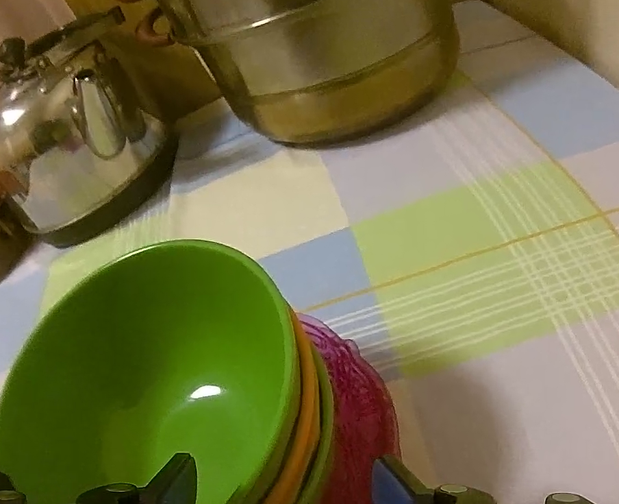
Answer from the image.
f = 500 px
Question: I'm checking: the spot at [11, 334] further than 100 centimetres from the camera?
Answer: no

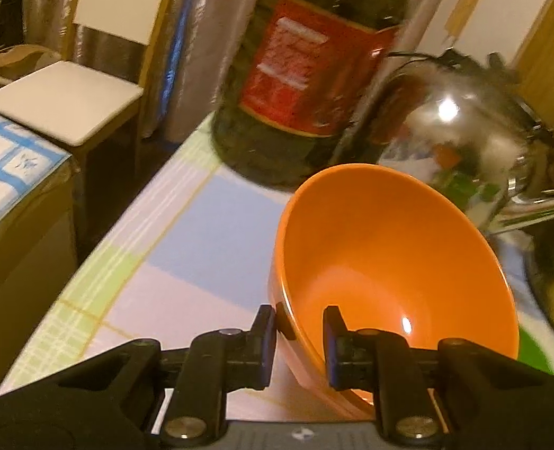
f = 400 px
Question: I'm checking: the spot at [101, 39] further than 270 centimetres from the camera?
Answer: no

